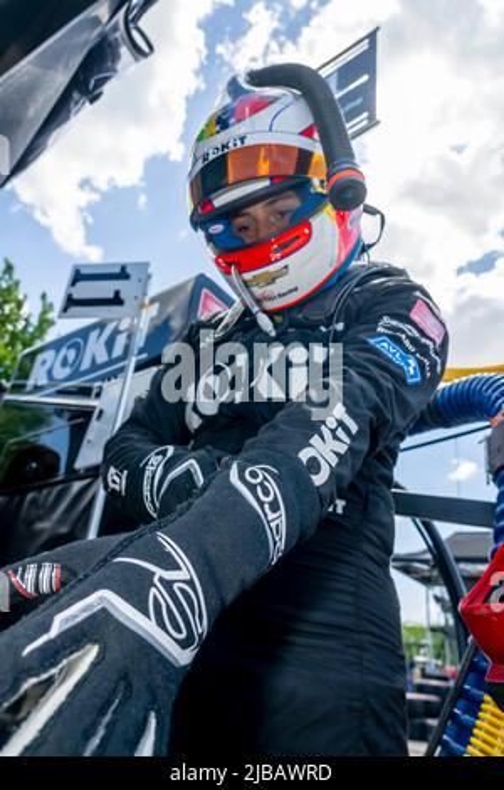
Query: Tell me how far into the scene the rokit banner sits, measured from the camera. [cm]
Result: Close to 277.5cm.
Query: 8cm wide hole, the black hose pass or not
Return a boolean.
Result: true
Query: Estimate depth: the black racing glove seen at (x=158, y=479). [cm]
Result: About 75.4cm from the camera.
